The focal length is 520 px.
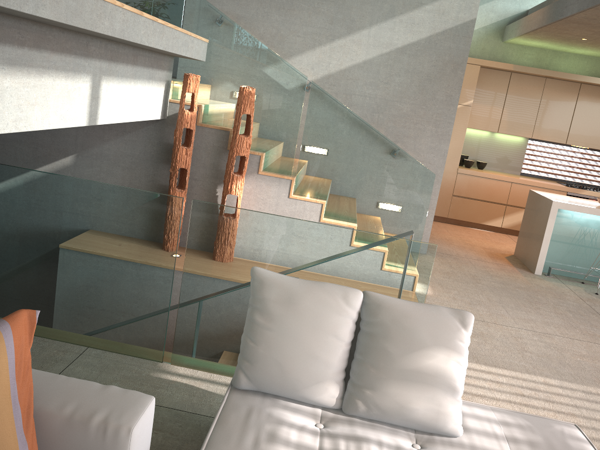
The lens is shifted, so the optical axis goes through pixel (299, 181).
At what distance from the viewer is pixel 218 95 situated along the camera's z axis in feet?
15.9

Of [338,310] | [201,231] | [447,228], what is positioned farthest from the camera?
[447,228]

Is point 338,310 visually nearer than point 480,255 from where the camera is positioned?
Yes

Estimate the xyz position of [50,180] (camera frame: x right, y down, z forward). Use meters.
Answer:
(-1.39, 0.00, 2.88)

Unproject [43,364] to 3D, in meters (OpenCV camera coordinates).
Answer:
(-1.37, 0.98, 2.77)

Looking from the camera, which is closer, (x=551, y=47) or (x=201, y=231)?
(x=201, y=231)

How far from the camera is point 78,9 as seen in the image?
2515 mm

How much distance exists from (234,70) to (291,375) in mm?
3306

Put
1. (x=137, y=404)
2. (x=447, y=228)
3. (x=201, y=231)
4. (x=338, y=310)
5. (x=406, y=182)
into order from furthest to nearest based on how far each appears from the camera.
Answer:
(x=447, y=228) > (x=406, y=182) > (x=201, y=231) > (x=338, y=310) > (x=137, y=404)

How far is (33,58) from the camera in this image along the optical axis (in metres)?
2.70

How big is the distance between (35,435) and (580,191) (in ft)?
26.8

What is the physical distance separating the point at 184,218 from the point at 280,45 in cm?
237

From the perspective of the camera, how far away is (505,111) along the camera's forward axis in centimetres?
806

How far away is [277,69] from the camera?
4.76 m

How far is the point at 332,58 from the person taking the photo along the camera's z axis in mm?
5987

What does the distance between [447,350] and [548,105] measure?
6.98 metres

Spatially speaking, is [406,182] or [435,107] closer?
[406,182]

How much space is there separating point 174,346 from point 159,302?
274 millimetres

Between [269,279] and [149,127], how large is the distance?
10.3 feet

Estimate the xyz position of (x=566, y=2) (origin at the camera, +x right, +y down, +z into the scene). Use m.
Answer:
(3.02, -2.02, 5.86)

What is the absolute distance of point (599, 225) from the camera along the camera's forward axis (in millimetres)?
6133

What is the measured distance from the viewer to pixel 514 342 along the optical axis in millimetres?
4077

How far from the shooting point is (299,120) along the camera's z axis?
15.8ft
